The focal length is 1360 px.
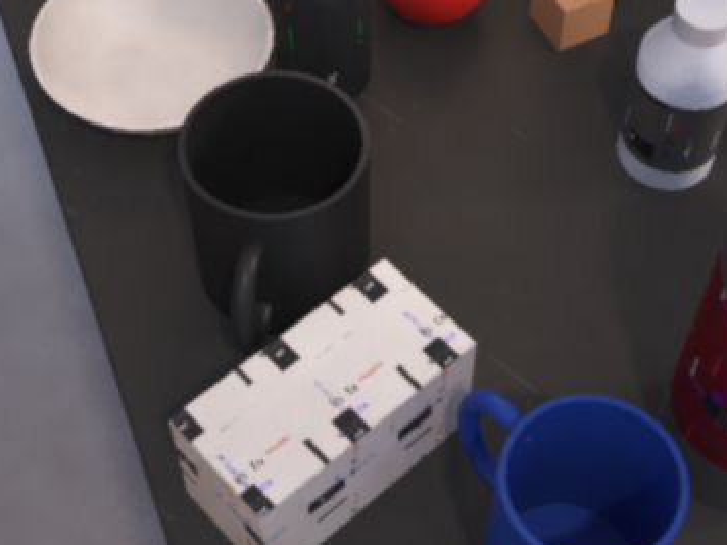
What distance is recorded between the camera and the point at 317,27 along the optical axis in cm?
71.1

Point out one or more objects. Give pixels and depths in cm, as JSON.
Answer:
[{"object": "bowl", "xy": [148, 39], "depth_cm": 79.4}, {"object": "mug", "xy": [276, 170], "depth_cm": 71.4}]

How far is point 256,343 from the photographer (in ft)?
2.091

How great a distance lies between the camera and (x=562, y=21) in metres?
0.773

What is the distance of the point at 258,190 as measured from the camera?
0.725 meters

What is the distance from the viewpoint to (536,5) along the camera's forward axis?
797 mm

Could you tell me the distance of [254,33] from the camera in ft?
2.543
